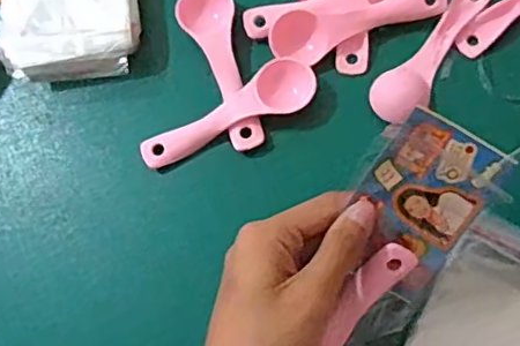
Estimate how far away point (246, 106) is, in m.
0.398
